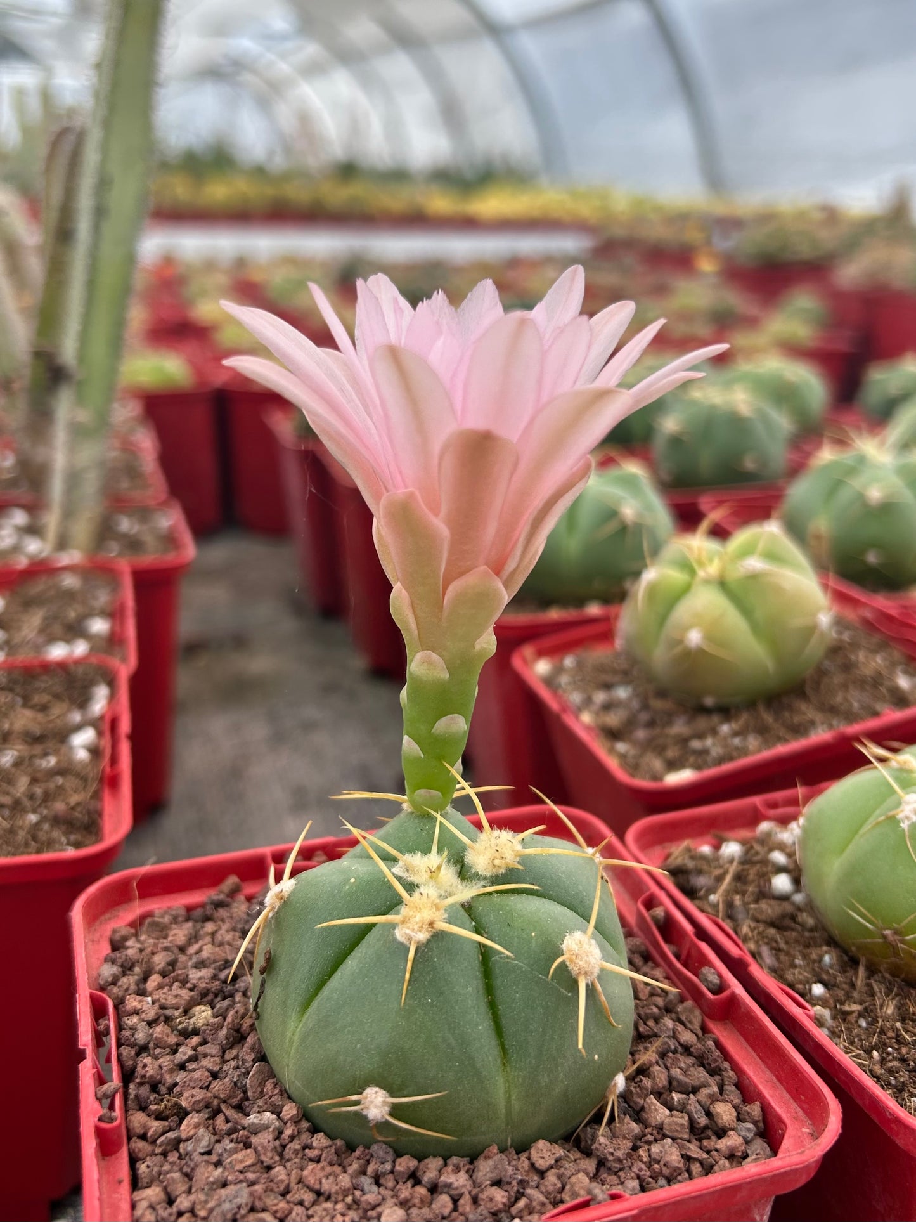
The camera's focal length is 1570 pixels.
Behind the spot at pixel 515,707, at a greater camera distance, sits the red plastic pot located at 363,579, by 0.157 meters.
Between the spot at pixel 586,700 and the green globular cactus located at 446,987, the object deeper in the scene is the spot at pixel 586,700.
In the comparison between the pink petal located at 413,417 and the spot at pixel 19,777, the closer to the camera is the pink petal located at 413,417.
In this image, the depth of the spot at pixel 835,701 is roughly 0.365 meters.
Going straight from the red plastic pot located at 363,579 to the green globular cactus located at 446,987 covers 0.356 meters.
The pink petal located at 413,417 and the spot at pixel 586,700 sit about 0.180 meters from each other.
